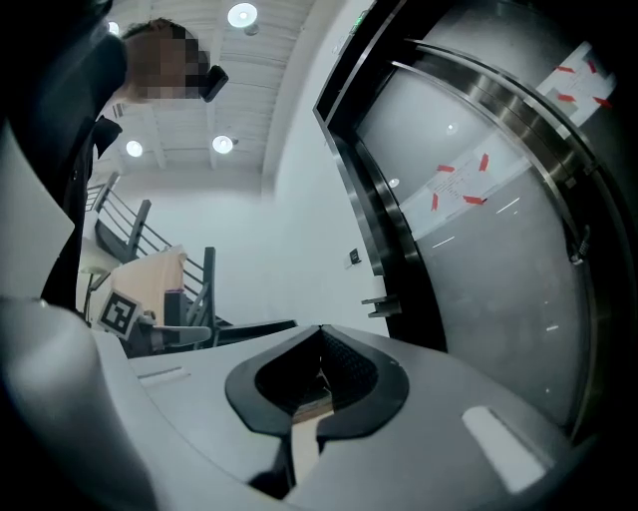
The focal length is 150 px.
- Camera distance of the surface at 285,300? Use a full sentence.
- As far as I can tell, the surface at 285,300 is 2.79 metres from the camera.
- Which has the larger distance to the camera, the surface at 195,218 or the surface at 234,203? Use a full sentence.
- Of the surface at 195,218 and the surface at 234,203, the one farther from the camera is the surface at 234,203.
- How far away does the surface at 246,304 sit from the point where this was shot? Use a full sentence.
- Seen from the camera, the surface at 246,304 lies at a depth of 3.22 metres.
- How far is the surface at 233,211 away from the surface at 195,218? Use a full sentence.
- From the surface at 233,211 to the surface at 195,218 it is 1.11 metres.
- Compute the depth of the surface at 206,198 in camera coordinates. Use a full sentence.
- Relative to the camera, the surface at 206,198 sits at a depth of 3.80 metres.
- What distance is there between the surface at 285,300 and the surface at 206,198? Use a full sentence.
- The 3D distance between the surface at 285,300 and the surface at 206,198 comes to 3.90 metres.
